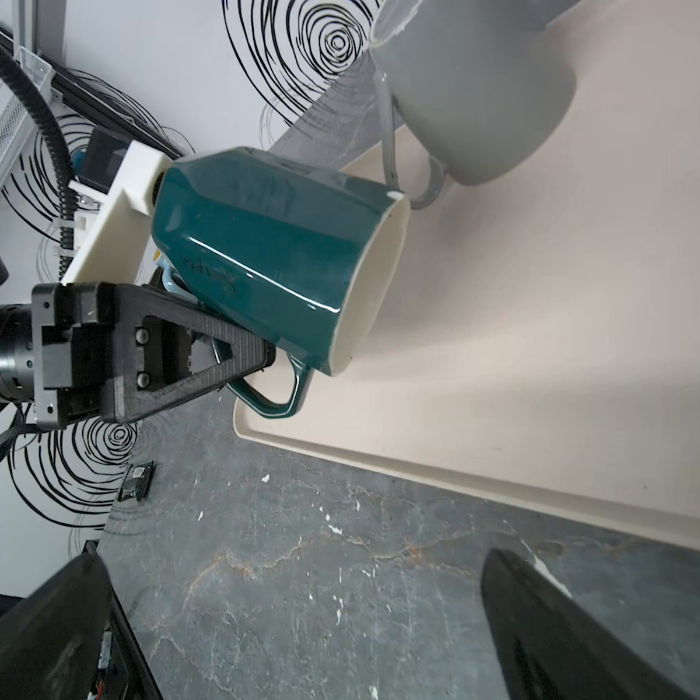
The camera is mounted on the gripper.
Prompt: Considering the teal mug and the grey cup, which is farther from the gripper's fingertip position?
Response: the grey cup

Prompt: Where the beige rounded plastic tray at 611,360 is the reference, is the grey cup right or left of it in the photo?
Response: left

Prompt: Starting from the beige rounded plastic tray at 611,360, which way in the image do you go to reach the teal mug: up or down?
Response: up

